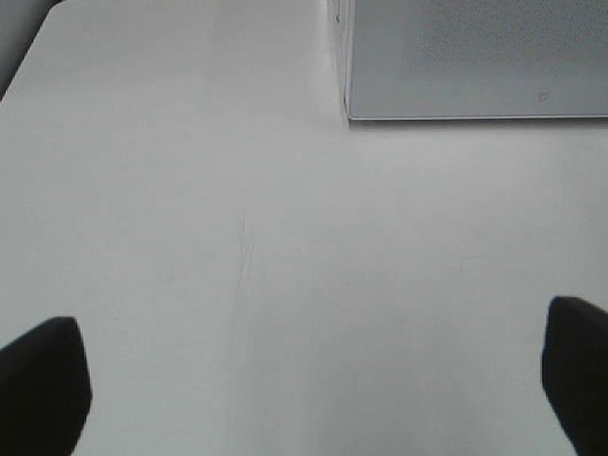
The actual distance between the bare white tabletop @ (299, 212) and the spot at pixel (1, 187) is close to 26.5 cm.
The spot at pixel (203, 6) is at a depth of 69.0 cm.
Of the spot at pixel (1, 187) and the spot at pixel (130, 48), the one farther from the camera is the spot at pixel (130, 48).
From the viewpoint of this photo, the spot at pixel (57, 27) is 66.9 cm away.
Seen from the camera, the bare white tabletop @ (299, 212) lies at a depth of 48.4 cm.
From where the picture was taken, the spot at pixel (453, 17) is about 45.5 cm away.
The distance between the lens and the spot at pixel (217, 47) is 63.6 cm.
